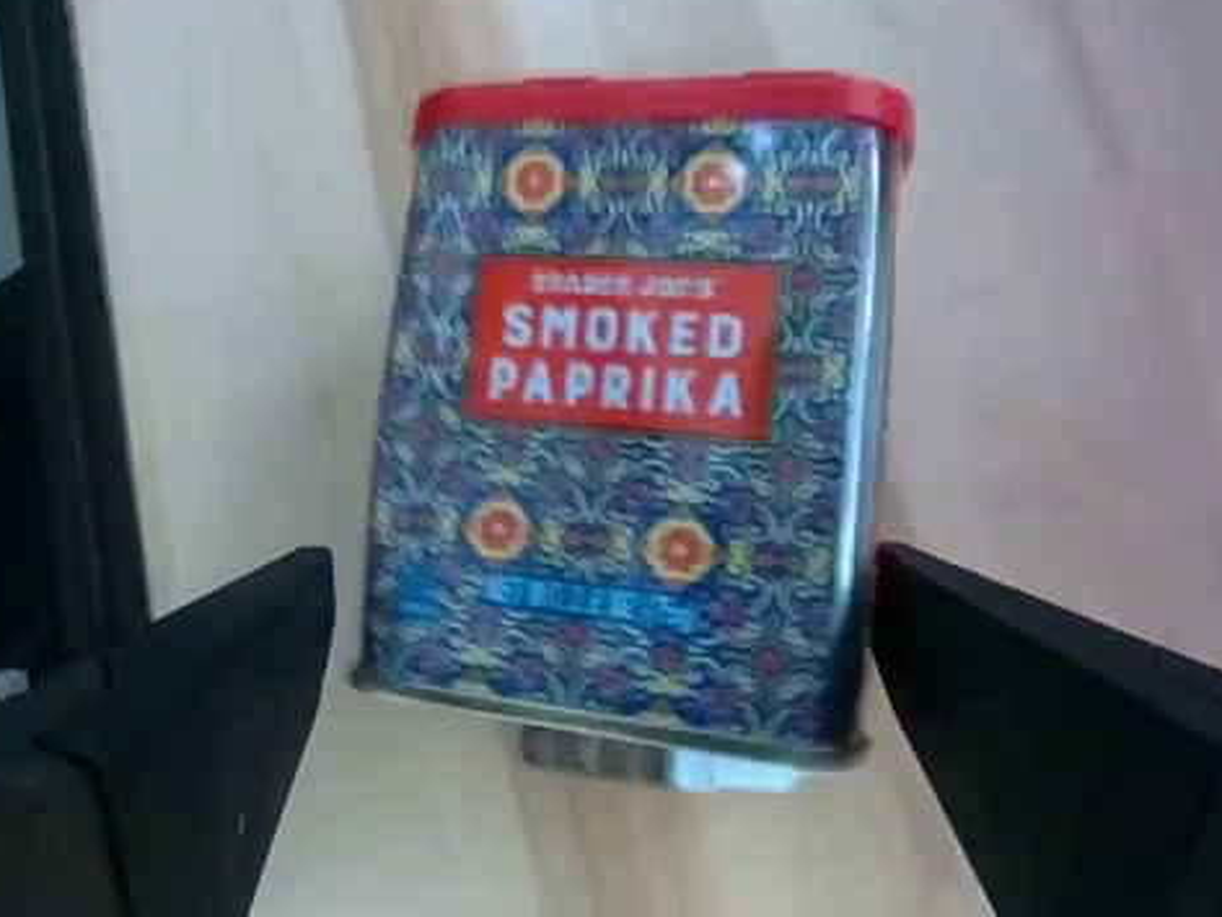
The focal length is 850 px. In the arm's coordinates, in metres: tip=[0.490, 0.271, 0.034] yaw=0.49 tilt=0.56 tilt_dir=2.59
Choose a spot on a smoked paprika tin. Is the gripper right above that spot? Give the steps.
Smoked paprika tin: pixel (640, 413)
Where the gripper would land: (621, 589)
Offset right in the picture ≈ 0.005 m
Offset up in the picture ≈ 0.021 m
Picture right, in the arm's axes = (cos(yaw), sin(yaw)) = (cos(0.49), sin(0.49)) = (0.882, 0.471)
Picture up, in the arm's axes = (-sin(yaw), cos(yaw)) = (-0.471, 0.882)
Move = offset right × picture right + offset up × picture up = 0.005 × (0.882, 0.471) + 0.021 × (-0.471, 0.882) = (-0.005, 0.021) m
Target = tip + move = (0.490, 0.271) + (-0.005, 0.021) = (0.485, 0.292) m
Distance to move = √((-0.005)² + 0.021²) = 0.022 m
Lined up (within 0.02 m)? 0.022 ≥ 0.02, so no
